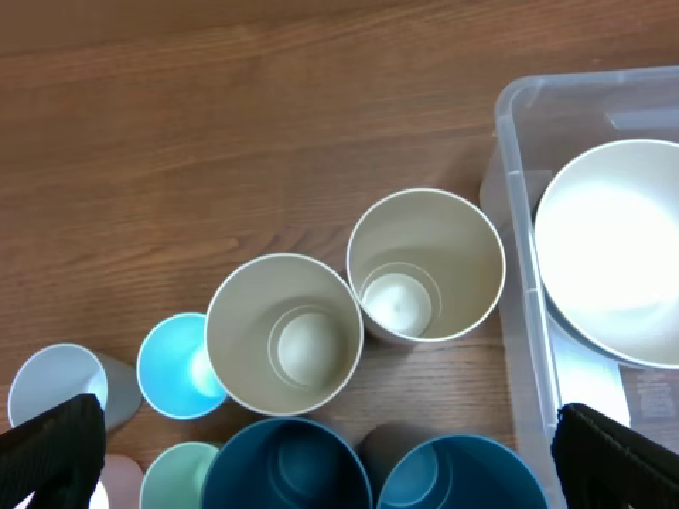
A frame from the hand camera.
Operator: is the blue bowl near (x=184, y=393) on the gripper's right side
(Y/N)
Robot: N
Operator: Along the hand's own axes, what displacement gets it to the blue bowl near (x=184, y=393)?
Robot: left 11.9 centimetres, then down 18.9 centimetres, then forward 21.0 centimetres
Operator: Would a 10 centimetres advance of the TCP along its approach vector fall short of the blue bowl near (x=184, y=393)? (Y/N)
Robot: Y
